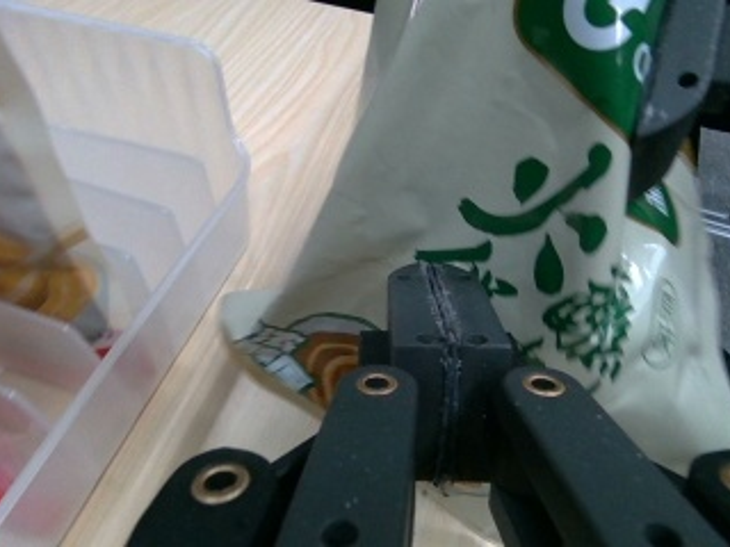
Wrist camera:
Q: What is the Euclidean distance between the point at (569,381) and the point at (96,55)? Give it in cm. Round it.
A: about 24 cm
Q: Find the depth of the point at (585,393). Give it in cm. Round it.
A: about 7 cm
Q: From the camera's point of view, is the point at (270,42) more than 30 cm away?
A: yep
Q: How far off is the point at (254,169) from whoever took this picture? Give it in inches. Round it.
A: about 12 in
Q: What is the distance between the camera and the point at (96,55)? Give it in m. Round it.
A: about 0.22 m
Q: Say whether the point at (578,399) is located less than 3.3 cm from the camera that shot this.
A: nope
